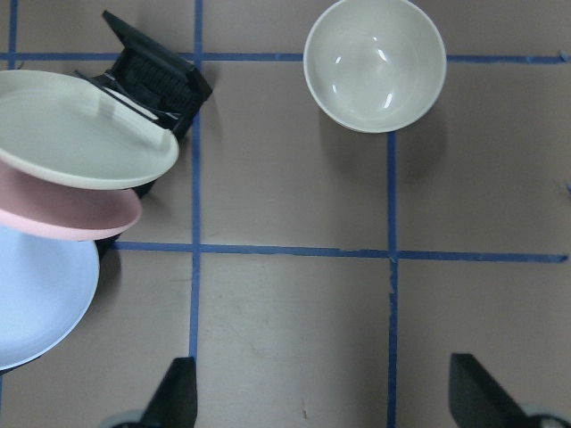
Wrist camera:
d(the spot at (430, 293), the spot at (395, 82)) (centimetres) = 26
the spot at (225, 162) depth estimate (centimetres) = 51
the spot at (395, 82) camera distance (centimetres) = 49
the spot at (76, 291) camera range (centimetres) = 47
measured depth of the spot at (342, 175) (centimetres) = 50
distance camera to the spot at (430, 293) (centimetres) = 50
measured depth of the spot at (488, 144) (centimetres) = 50
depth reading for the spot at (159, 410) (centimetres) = 11
